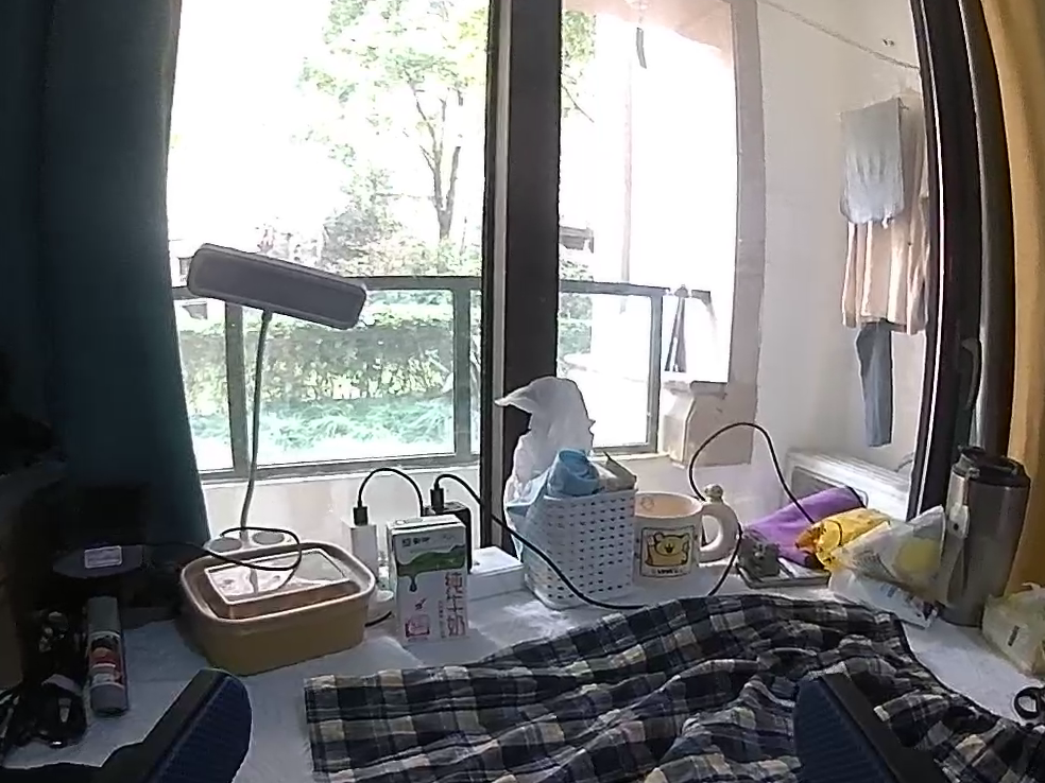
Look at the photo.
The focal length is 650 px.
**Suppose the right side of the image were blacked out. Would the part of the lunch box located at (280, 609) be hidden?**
no

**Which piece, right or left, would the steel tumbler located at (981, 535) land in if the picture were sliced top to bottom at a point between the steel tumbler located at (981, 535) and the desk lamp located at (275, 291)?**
right

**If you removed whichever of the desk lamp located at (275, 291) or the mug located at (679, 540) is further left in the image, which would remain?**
the mug

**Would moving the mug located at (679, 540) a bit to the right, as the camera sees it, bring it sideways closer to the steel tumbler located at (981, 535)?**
yes

